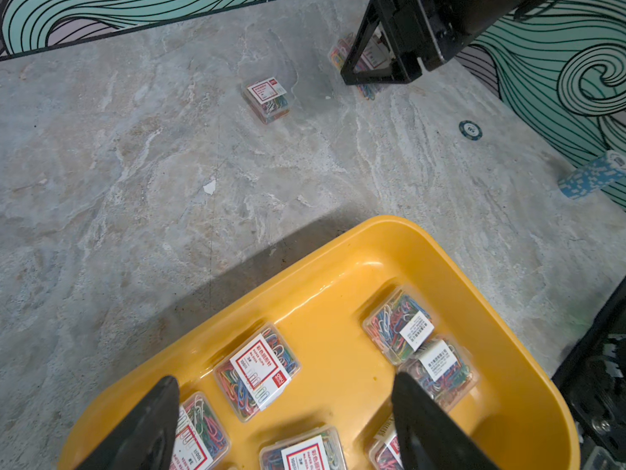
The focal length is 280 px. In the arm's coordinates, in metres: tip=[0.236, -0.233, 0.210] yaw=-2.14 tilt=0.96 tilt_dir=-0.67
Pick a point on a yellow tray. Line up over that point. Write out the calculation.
Yellow tray: pixel (319, 298)
Where the gripper would land: (258, 382)
Error right in the image ~ 0.064 m
Error up in the image ~ 0.074 m
Image right, in the arm's axes = (cos(yaw), sin(yaw)) = (cos(-2.14), sin(-2.14)) = (-0.539, -0.842)
Image up, in the arm's axes = (-sin(yaw), cos(yaw)) = (0.842, -0.539)
Move = error right * image right + error up * image up = 0.064 * (-0.539, -0.842) + 0.074 * (0.842, -0.539) = (0.028, -0.094) m
Target = tip + move = (0.236, -0.233) + (0.028, -0.094) = (0.264, -0.327) m
Length of the move = sqrt(0.028**2 + (-0.094)**2) = 0.098 m
Lined up before the move (within 0.02 m)? 0.098 >= 0.02, so no
